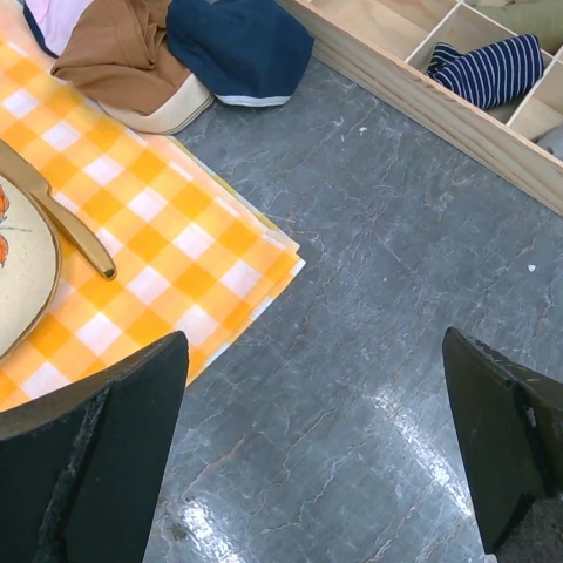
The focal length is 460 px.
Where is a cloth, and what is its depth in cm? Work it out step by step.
Position in the image: (244, 47)
Edges: (174, 53), (311, 53)
Size in pixels = 311 − 174 = 137 px
Real size ≈ 12.2 cm
Depth = focal length × real size ÷ size in pixels = 460 × 12.2 ÷ 137 = 41.0 cm
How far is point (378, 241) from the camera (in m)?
0.40
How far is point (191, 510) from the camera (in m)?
0.31
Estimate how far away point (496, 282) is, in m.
0.40
